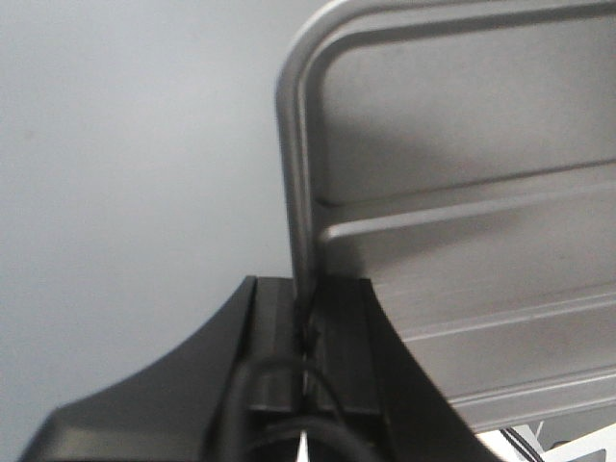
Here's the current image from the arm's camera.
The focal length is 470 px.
camera to point 511,31 distance pls
Answer: From where the picture was taken, point 511,31 is about 10.3 cm away.
How far from the camera would you say point 514,200 is?
Answer: The camera sees point 514,200 at a depth of 11.5 cm.
Work out how far point 175,422 is from the camera's viewpoint.
Answer: Judging by eye, point 175,422 is 6.1 cm from the camera.
When you look at this photo, can you tell me which of the two, point 310,444 or point 566,65, is positioned farther away from the camera that took it?
Answer: Ranking point 310,444 and point 566,65 by depth, the farther comes out as point 566,65.
How far away does point 449,430 sit from the point where this was shot?
Answer: In camera coordinates, point 449,430 has a depth of 6.7 cm.
Estimate the real-world distance between point 175,422 and point 310,444.
Answer: Going straight from point 175,422 to point 310,444 covers 3.4 cm.
How far away from the viewer does point 391,53 sit?
Answer: In camera coordinates, point 391,53 has a depth of 9.9 cm.
Distance between point 449,430 and point 391,53 please
Answer: The actual distance between point 449,430 and point 391,53 is close to 7.1 cm.
